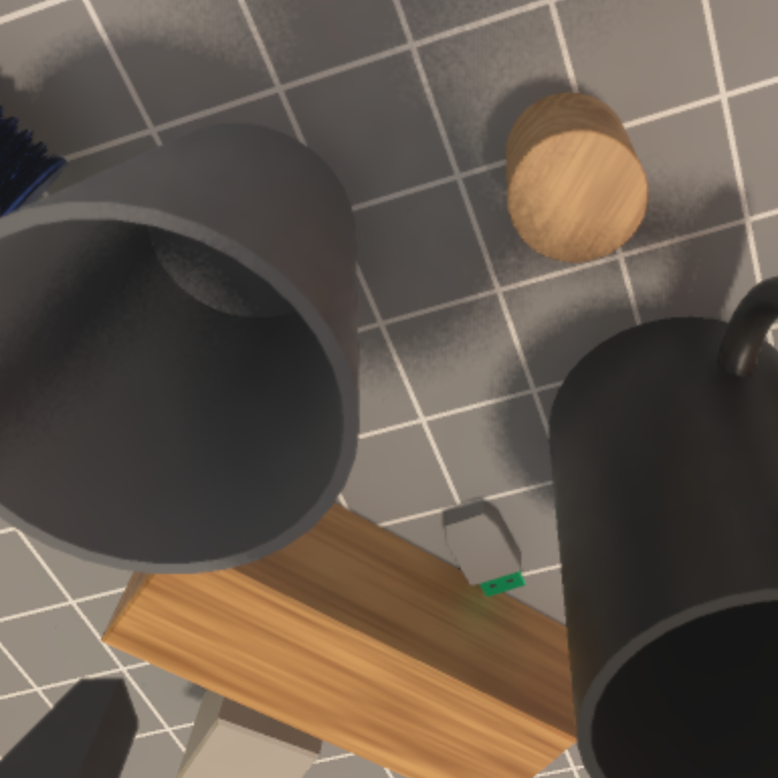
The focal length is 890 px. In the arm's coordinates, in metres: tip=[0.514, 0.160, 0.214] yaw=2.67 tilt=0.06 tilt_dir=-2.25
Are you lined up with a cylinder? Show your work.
Cylinder: pixel (572, 178)
Going straight down, the gripper lands at: (498, 271)
Offset right in the picture ≈ 0.017 m
Offset up in the picture ≈ 0.040 m
Picture right, in the arm's axes = (cos(yaw), sin(yaw)) = (cos(2.67), sin(2.67)) = (-0.891, 0.454)
Picture up, in the arm's axes = (-sin(yaw), cos(yaw)) = (-0.454, -0.891)
Move = offset right × picture right + offset up × picture up = 0.017 × (-0.891, 0.454) + 0.040 × (-0.454, -0.891) = (-0.033, -0.028) m
Target = tip + move = (0.514, 0.160) + (-0.033, -0.028) = (0.481, 0.132) m
Distance to move = √((-0.033)² + (-0.028)²) = 0.043 m
Lined up (within 0.02 m)? 0.043 ≥ 0.02, so no
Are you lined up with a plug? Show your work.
Plug: pixel (483, 548)
Going straight down, the gripper lands at: (498, 271)
Offset right in the picture ≈ -0.006 m
Offset up in the picture ≈ -0.095 m
Picture right, in the arm's axes = (cos(yaw), sin(yaw)) = (cos(2.67), sin(2.67)) = (-0.891, 0.454)
Picture up, in the arm's axes = (-sin(yaw), cos(yaw)) = (-0.454, -0.891)
Move = offset right × picture right + offset up × picture up = -0.006 × (-0.891, 0.454) + (-0.095) × (-0.454, -0.891) = (0.048, 0.082) m
Target = tip + move = (0.514, 0.160) + (0.048, 0.082) = (0.562, 0.242) m
Distance to move = √(0.048² + 0.082²) = 0.095 m
Lined up (within 0.02 m)? 0.095 ≥ 0.02, so no
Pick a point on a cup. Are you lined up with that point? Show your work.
Cup: pixel (152, 356)
Going straight down, the gripper lands at: (498, 271)
Offset right in the picture ≈ -0.089 m
Offset up in the picture ≈ -0.008 m
Picture right, in the arm's axes = (cos(yaw), sin(yaw)) = (cos(2.67), sin(2.67)) = (-0.891, 0.454)
Picture up, in the arm's axes = (-sin(yaw), cos(yaw)) = (-0.454, -0.891)
Move = offset right × picture right + offset up × picture up = -0.089 × (-0.891, 0.454) + (-0.008) × (-0.454, -0.891) = (0.083, -0.033) m
Target = tip + move = (0.514, 0.160) + (0.083, -0.033) = (0.597, 0.127) m
Distance to move = √(0.083² + (-0.033)²) = 0.089 m
Lined up (within 0.02 m)? 0.089 ≥ 0.02, so no
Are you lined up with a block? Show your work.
Block: pixel (368, 655)
Going straight down, the gripper lands at: (498, 271)
Offset right in the picture ≈ -0.039 m
Offset up in the picture ≈ -0.100 m
Picture right, in the arm's axes = (cos(yaw), sin(yaw)) = (cos(2.67), sin(2.67)) = (-0.891, 0.454)
Picture up, in the arm's axes = (-sin(yaw), cos(yaw)) = (-0.454, -0.891)
Move = offset right × picture right + offset up × picture up = -0.039 × (-0.891, 0.454) + (-0.100) × (-0.454, -0.891) = (0.080, 0.071) m
Target = tip + move = (0.514, 0.160) + (0.080, 0.071) = (0.594, 0.231) m
Distance to move = √(0.080² + 0.071²) = 0.107 m
Lined up (within 0.02 m)? 0.107 ≥ 0.02, so no
